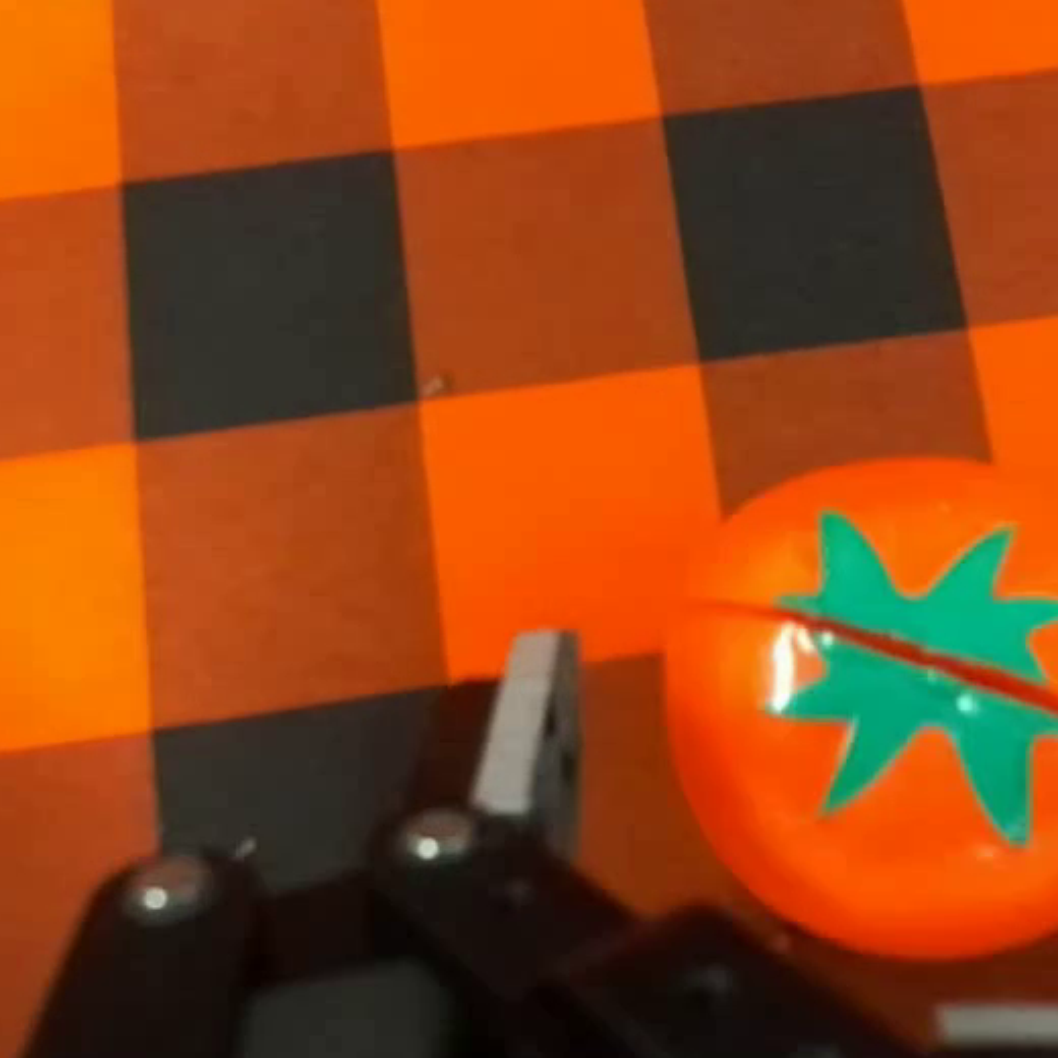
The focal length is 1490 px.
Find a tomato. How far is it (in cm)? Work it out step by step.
Location: (912, 643)
Edges: (917, 460), (917, 957)
Apparent span = 957 - 460 = 497 px
Real span ≈ 5.7 cm
Depth = focal length × real span / apparent span = 1490 × 5.7 / 497 = 17.1 cm
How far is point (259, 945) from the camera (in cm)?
10.6
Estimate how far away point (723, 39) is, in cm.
22.9
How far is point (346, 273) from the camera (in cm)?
21.9
